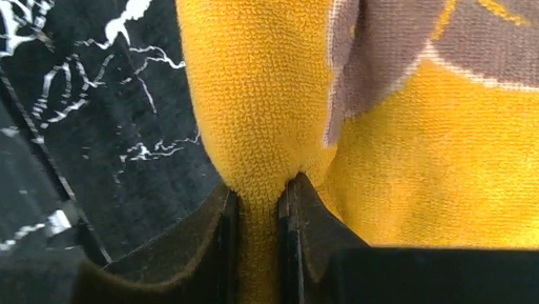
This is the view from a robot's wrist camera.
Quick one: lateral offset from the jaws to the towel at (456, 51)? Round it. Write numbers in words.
Six centimetres to the right

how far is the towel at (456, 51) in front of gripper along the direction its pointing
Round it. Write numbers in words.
Two centimetres

